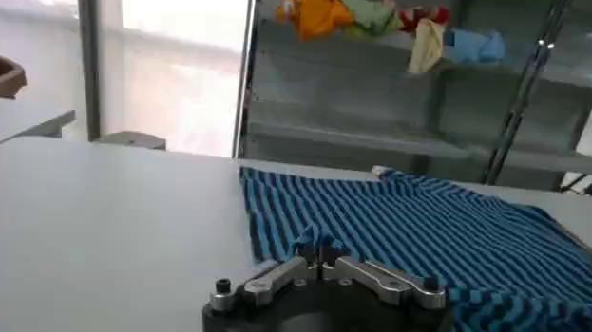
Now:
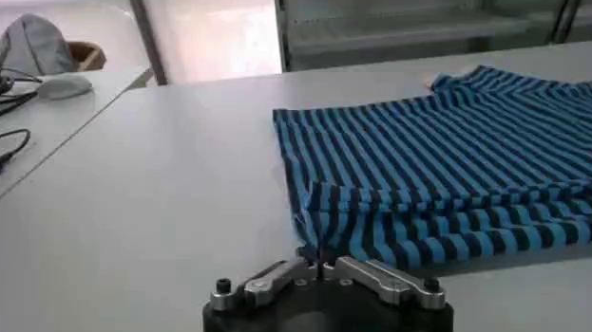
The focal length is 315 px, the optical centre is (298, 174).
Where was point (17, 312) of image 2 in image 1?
out of view
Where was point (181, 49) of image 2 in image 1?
[127, 94]
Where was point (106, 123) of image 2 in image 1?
out of view
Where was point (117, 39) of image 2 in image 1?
[53, 65]
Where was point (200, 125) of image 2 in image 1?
[106, 216]
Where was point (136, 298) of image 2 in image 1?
out of view
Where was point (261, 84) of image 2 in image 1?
[209, 168]
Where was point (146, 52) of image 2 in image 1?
[85, 87]
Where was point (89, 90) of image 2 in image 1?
out of view
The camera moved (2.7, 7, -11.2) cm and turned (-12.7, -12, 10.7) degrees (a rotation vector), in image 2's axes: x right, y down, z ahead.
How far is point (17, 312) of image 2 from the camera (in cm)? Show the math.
In image 1: out of view, so can't triangulate
Depth ≈ 22.4 cm
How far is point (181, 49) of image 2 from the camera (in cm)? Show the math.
In image 1: (127, 94)
Lens distortion: small
Corrected for the turn = (127, 94) rotated by (12.7, 12, -10.7) degrees = (178, 53)
Disparity in y = 53 - 49 = 4 px, too small to triangulate
Depth ≈ 165.8 cm
